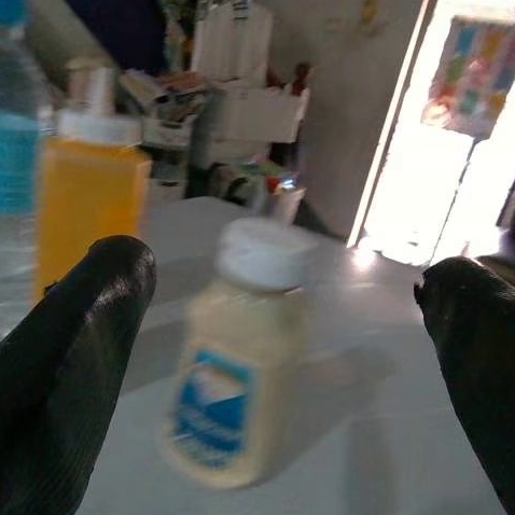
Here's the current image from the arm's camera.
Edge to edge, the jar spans 2.1 in.
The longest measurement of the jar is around 5.4 in.
